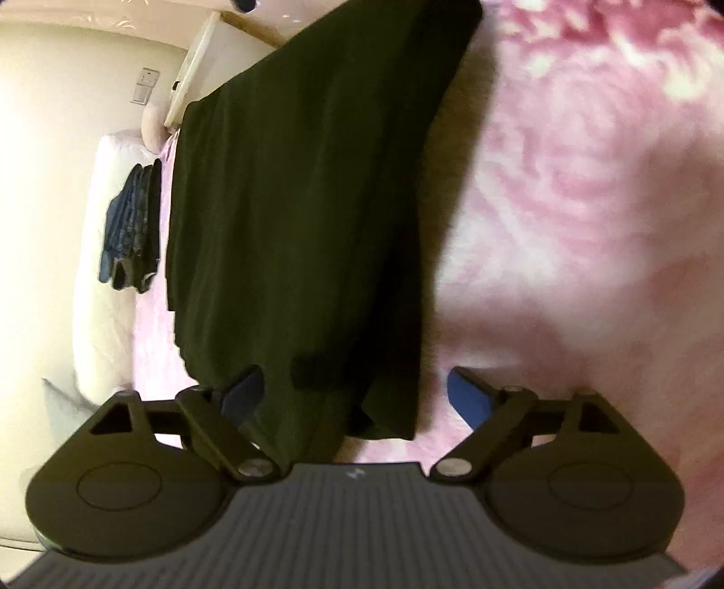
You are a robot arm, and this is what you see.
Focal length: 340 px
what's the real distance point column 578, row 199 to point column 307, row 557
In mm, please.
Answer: 143 mm
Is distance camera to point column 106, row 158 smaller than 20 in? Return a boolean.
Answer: false
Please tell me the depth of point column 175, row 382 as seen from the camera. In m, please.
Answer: 0.58 m
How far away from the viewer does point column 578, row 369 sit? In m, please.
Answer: 0.11 m
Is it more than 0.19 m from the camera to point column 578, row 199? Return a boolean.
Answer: false
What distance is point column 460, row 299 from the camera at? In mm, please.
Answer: 151 mm
